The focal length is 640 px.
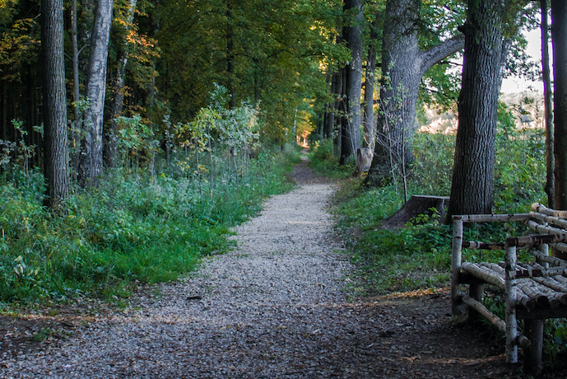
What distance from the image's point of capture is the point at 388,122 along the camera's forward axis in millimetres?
13952

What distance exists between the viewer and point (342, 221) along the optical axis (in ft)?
42.3

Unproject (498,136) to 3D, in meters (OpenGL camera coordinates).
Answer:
(3.96, 1.03, -12.32)

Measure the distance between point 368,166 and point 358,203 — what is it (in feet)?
20.0

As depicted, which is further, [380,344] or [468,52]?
[468,52]

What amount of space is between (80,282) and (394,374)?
398 centimetres

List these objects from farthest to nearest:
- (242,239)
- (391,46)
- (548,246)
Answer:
(391,46) > (242,239) > (548,246)

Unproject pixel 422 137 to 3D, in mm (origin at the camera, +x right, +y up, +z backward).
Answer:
(2995, 1177, -14274)

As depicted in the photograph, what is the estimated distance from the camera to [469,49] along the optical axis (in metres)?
8.93

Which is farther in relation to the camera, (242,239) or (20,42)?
(20,42)

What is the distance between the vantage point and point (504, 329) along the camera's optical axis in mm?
5023

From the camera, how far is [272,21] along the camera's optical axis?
19551 mm

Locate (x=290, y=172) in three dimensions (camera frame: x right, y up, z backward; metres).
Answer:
(0.26, 0.83, -29.65)

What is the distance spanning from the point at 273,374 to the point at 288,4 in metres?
16.3

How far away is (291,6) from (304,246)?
37.1 feet

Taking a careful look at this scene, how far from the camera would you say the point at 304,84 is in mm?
26783

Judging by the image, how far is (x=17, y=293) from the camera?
653 cm

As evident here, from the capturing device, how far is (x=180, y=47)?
1972cm

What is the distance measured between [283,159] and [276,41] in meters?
13.2

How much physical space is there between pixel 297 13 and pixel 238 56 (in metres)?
2.34

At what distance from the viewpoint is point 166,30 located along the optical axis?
64.7 feet

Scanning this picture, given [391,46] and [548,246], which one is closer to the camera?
[548,246]

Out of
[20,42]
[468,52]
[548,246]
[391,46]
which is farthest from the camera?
[20,42]
